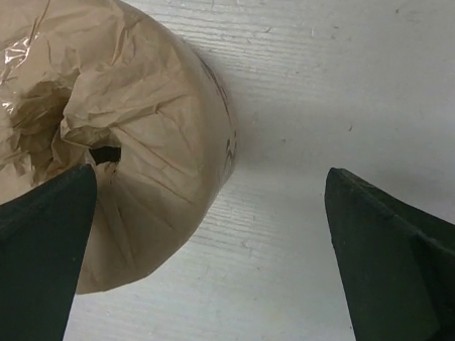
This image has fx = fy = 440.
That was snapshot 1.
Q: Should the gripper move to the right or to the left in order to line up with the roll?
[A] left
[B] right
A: [A] left
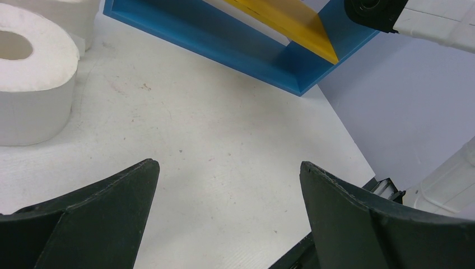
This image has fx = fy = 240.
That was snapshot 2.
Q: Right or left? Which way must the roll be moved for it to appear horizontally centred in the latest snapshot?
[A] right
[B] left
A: [A] right
